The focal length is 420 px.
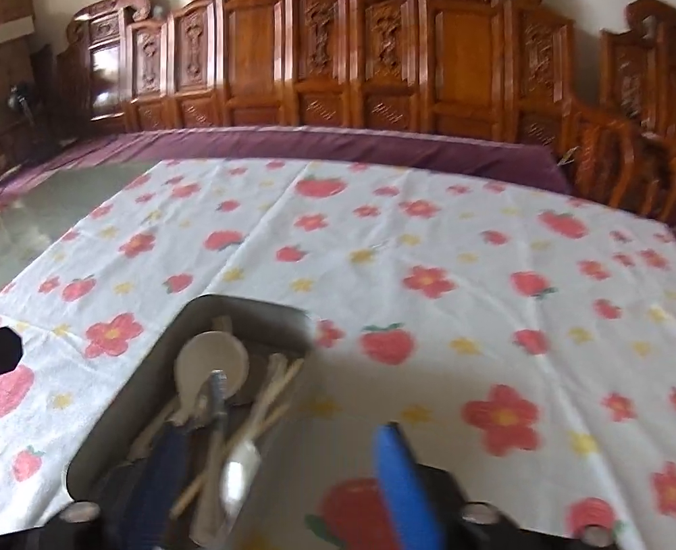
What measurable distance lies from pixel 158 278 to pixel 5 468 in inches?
11.08

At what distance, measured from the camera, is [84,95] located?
1518 mm

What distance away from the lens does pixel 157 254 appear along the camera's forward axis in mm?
507

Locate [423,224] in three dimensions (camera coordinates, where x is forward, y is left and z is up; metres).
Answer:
(0.548, -0.115, 0.068)

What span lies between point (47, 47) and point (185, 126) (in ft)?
3.29

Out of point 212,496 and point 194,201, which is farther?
point 194,201

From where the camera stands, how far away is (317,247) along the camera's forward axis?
1.657 ft

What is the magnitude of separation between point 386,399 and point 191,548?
187 millimetres

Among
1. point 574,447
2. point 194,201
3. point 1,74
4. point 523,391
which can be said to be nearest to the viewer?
point 574,447

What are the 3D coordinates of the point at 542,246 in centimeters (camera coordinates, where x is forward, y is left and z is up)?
(51.0, -27.5, 4.4)

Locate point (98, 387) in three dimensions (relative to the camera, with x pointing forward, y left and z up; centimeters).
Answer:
(32.8, 22.0, -10.0)

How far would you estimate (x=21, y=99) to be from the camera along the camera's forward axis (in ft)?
4.26

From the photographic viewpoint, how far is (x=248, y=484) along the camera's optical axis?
0.21 meters

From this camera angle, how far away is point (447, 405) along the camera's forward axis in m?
0.32

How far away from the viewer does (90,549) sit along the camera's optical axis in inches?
2.35

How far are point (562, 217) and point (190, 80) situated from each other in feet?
4.45

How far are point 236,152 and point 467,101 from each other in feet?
2.37

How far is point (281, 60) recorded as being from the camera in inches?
50.48

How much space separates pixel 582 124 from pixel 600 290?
77.5 centimetres

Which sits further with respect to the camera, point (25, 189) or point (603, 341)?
point (25, 189)

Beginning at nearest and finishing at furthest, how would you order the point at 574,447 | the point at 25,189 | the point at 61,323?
1. the point at 574,447
2. the point at 61,323
3. the point at 25,189

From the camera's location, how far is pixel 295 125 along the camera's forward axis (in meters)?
1.36

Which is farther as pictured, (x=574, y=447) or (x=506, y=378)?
(x=506, y=378)
